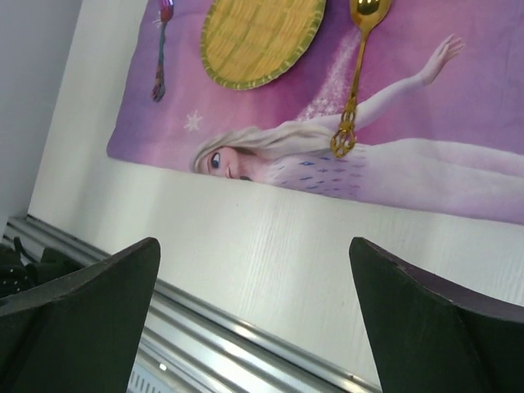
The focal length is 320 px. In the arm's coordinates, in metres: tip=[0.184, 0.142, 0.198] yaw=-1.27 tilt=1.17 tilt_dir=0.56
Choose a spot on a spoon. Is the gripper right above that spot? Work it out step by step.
Spoon: at (368, 12)
Where the gripper would land: (358, 257)
Gap right in the image: about 0.032 m
Gap up in the image: about 0.245 m
Image right, in the arm's axes = (cos(yaw), sin(yaw)) = (cos(-1.27), sin(-1.27)) = (0.296, -0.955)
Image up, in the arm's axes = (-sin(yaw), cos(yaw)) = (0.955, 0.296)
Move = gap right * image right + gap up * image up = 0.032 * (0.296, -0.955) + 0.245 * (0.955, 0.296) = (0.243, 0.042) m
Target = tip + move = (0.184, 0.142) + (0.243, 0.042) = (0.427, 0.184) m
Length of the move = sqrt(0.243^2 + 0.042^2) = 0.247 m
Lined up (within 0.02 m)? 0.247 >= 0.02, so no
